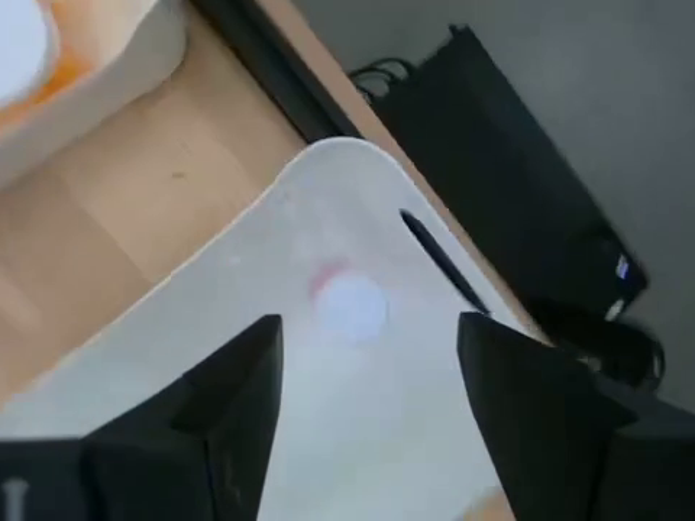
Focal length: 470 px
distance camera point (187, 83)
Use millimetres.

approximately 222 mm

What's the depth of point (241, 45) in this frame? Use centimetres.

approximately 20.8 cm

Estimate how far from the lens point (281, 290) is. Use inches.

approximately 8.9 in

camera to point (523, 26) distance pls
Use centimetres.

approximately 101.4 cm

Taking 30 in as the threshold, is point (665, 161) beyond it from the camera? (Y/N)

Y

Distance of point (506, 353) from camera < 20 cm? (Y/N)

Y

